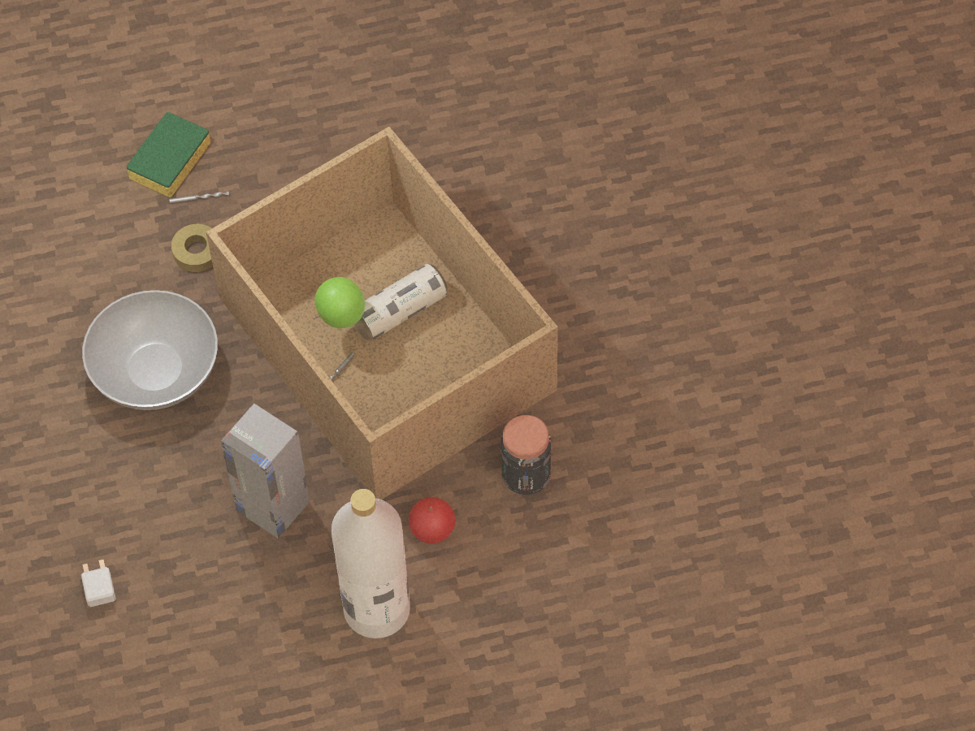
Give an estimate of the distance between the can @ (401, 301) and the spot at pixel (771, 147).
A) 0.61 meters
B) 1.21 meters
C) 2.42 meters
A) 0.61 meters
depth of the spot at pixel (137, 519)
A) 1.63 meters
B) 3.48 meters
B) 3.48 meters
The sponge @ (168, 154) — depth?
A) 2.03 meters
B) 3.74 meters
B) 3.74 meters
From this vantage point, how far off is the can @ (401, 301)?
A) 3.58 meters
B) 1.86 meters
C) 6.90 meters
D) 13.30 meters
A) 3.58 meters
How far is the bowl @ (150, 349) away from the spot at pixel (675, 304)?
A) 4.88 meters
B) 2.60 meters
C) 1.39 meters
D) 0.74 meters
D) 0.74 meters
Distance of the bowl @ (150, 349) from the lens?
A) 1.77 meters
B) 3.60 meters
B) 3.60 meters
